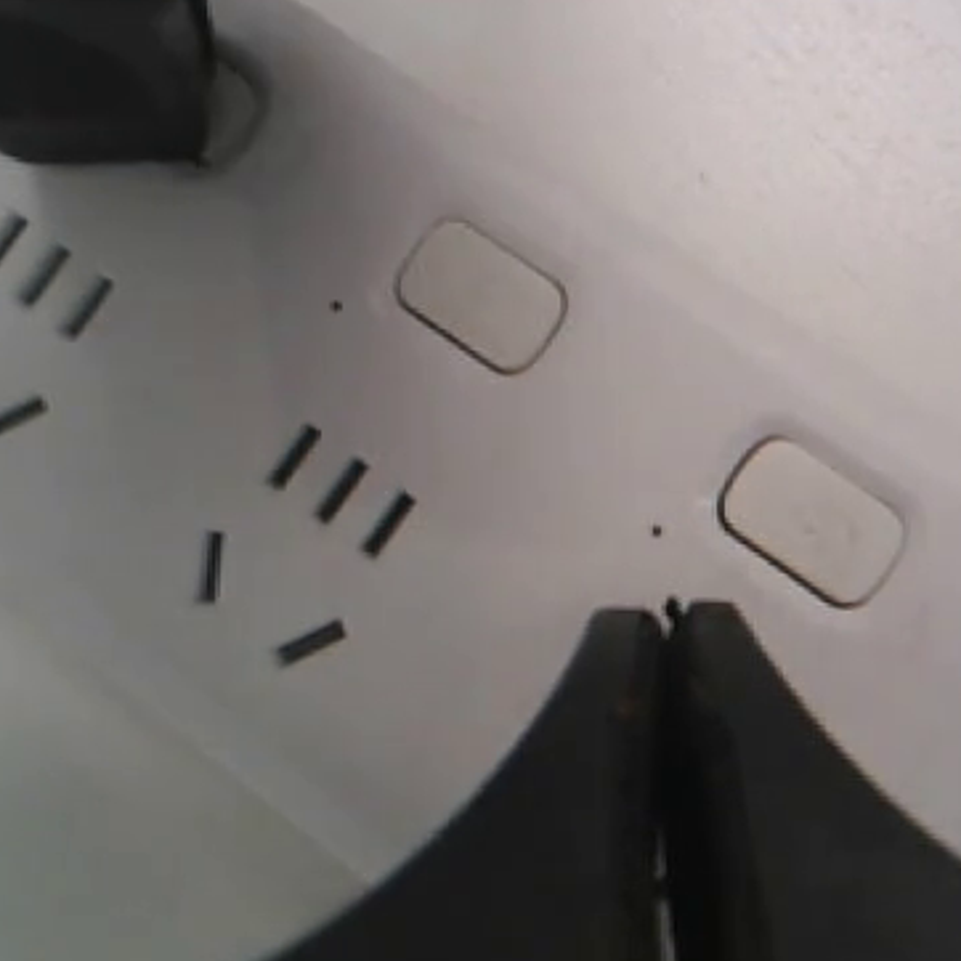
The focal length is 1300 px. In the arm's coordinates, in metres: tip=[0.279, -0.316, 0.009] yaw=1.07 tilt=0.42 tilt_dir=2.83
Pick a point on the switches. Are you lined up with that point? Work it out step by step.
Switches: pixel (811, 521)
Where the gripper would land: (693, 699)
Gap right in the picture ≈ 0.014 m
Gap up in the picture ≈ 0.021 m
Picture right, in the arm's axes = (cos(yaw), sin(yaw)) = (cos(1.07), sin(1.07)) = (0.480, 0.877)
Picture up, in the arm's axes = (-sin(yaw), cos(yaw)) = (-0.877, 0.480)
Move = gap right × picture right + gap up × picture up = 0.014 × (0.480, 0.877) + 0.021 × (-0.877, 0.480) = (-0.012, 0.022) m
Goal = tip + move = (0.279, -0.316) + (-0.012, 0.022) = (0.267, -0.294) m
Length of the move = √((-0.012)² + 0.022²) = 0.025 m
Lined up (within 0.02 m)? 0.025 ≥ 0.02, so no
